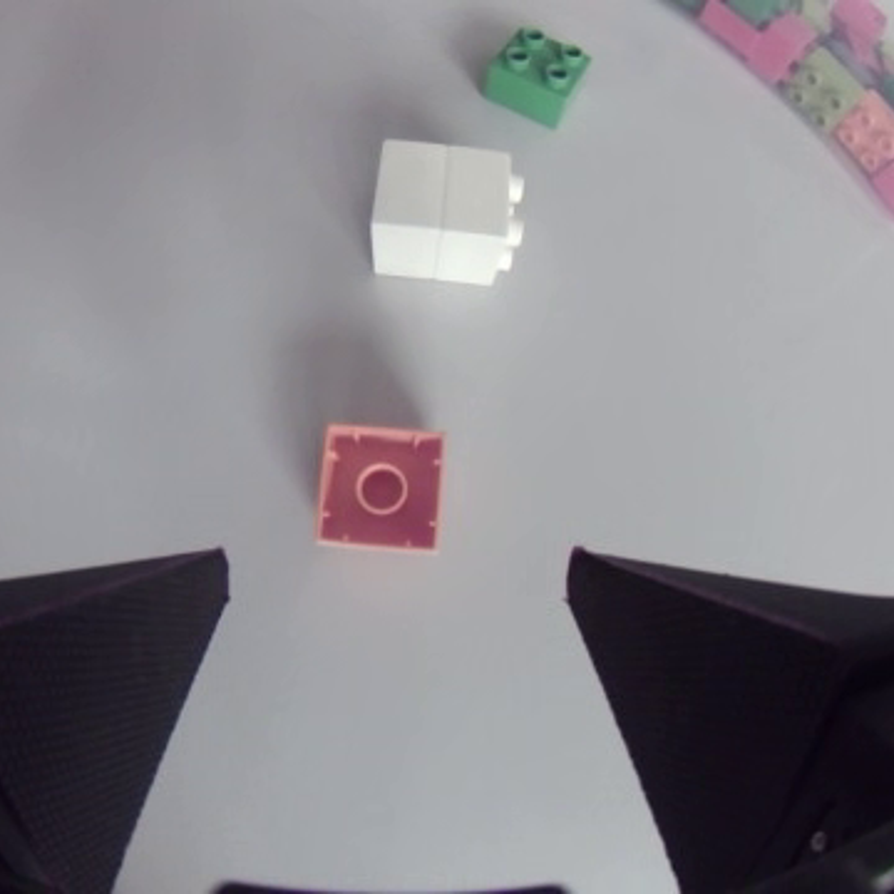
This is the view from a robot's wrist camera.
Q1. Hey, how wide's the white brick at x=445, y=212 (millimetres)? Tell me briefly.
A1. Looks like 40mm.

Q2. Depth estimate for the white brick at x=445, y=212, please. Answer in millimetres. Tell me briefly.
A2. 150mm from the camera.

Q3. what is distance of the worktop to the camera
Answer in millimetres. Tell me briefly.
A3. About 169mm from the camera.

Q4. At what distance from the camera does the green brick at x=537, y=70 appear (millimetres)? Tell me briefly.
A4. Looks like 177mm.

